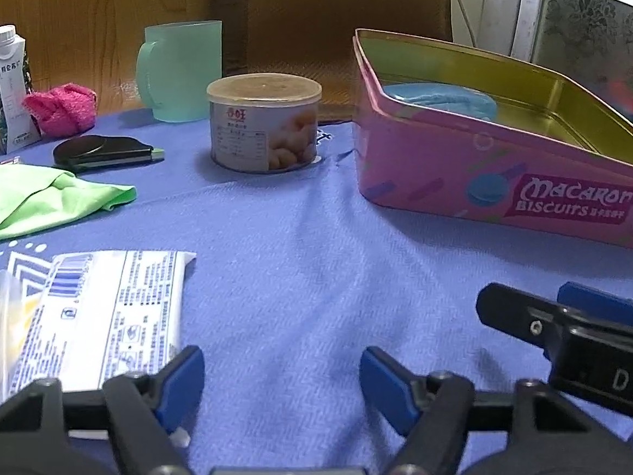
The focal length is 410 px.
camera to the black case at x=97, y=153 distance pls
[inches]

11.4 in

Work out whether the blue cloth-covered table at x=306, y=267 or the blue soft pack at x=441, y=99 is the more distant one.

the blue soft pack

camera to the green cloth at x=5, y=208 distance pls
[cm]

22.1 cm

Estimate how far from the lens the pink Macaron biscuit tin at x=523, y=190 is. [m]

0.235 m

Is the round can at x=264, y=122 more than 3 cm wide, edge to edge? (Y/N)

Y

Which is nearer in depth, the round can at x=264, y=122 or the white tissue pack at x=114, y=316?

the white tissue pack

